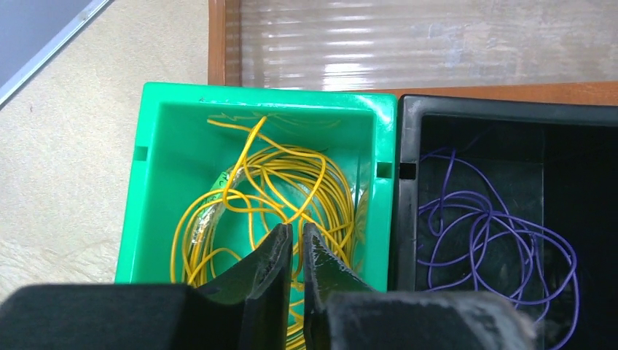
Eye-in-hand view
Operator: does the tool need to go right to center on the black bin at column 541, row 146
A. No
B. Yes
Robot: B
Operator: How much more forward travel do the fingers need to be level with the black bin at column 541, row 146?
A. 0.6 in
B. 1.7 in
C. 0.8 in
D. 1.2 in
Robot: B
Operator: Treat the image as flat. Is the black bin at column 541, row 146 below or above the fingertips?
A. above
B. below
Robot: A
